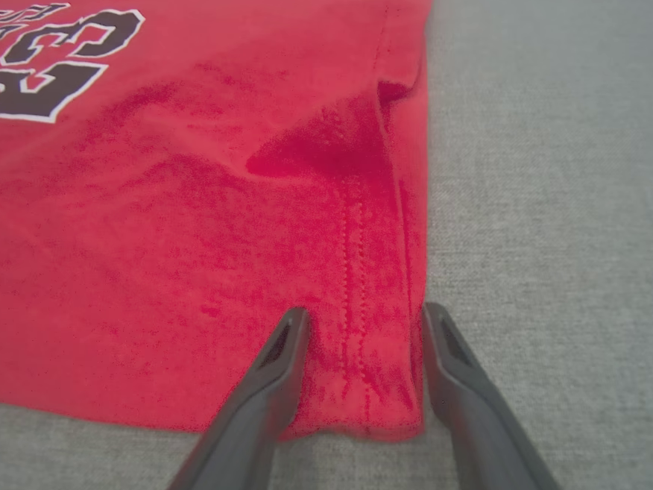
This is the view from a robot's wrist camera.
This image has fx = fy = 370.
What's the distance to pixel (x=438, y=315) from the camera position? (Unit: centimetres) 9.1
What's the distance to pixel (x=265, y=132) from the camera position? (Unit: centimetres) 13.6
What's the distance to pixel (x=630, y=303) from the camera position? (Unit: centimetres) 8.6
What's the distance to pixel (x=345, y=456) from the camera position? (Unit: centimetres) 8.0
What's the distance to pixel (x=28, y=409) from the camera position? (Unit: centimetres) 10.1
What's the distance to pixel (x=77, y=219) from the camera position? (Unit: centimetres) 13.2
